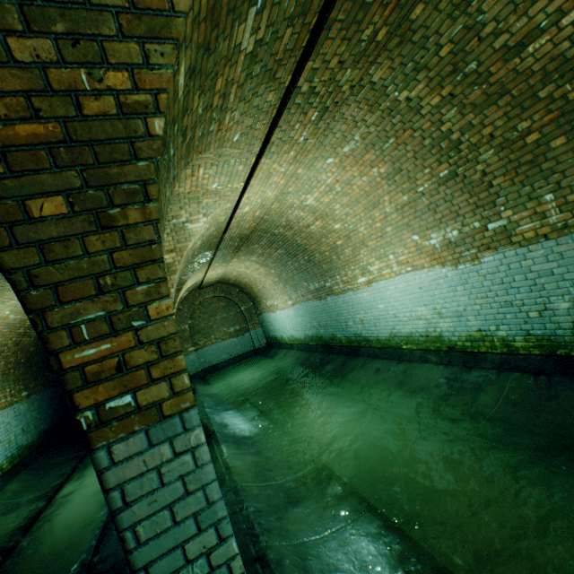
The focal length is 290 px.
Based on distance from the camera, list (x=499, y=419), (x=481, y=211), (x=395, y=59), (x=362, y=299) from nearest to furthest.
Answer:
(x=395, y=59), (x=499, y=419), (x=481, y=211), (x=362, y=299)

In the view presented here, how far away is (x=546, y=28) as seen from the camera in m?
2.67

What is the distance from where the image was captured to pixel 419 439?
4.35 metres

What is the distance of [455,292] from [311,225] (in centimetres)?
367

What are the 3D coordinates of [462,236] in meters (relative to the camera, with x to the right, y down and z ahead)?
(2.83, -0.82, 4.63)

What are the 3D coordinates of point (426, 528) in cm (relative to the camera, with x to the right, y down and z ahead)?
(141, 244, 290)

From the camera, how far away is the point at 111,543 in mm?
4137

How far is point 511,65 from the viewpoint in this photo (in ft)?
9.87

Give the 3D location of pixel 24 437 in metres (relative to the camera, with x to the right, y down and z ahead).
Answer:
(-8.20, 4.69, 8.97)

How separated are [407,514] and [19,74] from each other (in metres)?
4.52

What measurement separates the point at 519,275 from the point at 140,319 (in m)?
4.86

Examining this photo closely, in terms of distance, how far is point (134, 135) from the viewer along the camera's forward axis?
1.31 meters

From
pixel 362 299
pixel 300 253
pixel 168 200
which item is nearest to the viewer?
pixel 168 200

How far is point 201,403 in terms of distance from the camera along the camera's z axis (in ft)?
29.2

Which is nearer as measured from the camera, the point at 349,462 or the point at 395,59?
the point at 395,59

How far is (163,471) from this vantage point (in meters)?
1.33

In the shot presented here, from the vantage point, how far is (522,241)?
3.93m

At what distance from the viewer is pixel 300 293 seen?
10.7m

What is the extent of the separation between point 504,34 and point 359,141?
1.95 meters

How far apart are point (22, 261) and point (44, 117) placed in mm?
591

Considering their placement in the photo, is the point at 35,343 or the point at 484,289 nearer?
the point at 484,289

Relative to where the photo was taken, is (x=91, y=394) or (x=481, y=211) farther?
(x=481, y=211)

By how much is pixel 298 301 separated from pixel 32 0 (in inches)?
404
